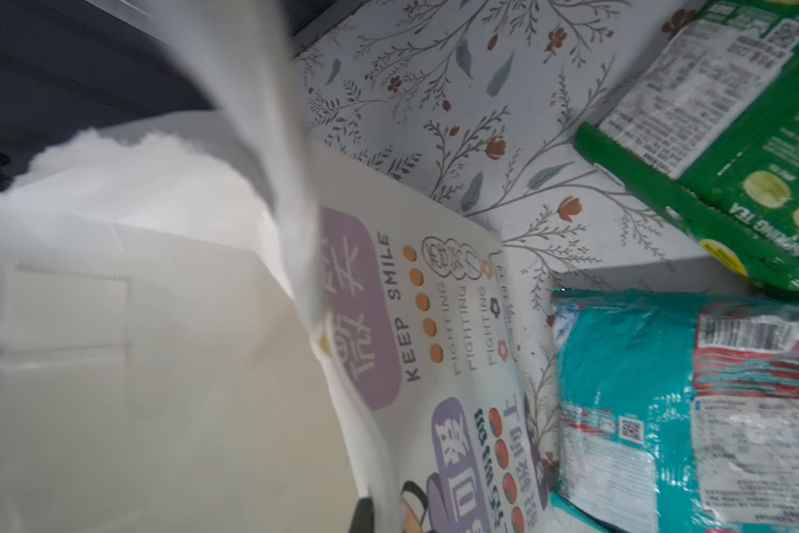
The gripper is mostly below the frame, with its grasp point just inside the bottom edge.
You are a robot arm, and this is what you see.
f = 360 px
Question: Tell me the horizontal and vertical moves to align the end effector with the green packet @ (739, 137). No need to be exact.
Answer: right 7 inches and up 3 inches

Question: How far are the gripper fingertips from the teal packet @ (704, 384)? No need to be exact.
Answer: roughly 7 inches

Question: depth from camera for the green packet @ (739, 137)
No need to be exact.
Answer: roughly 7 inches

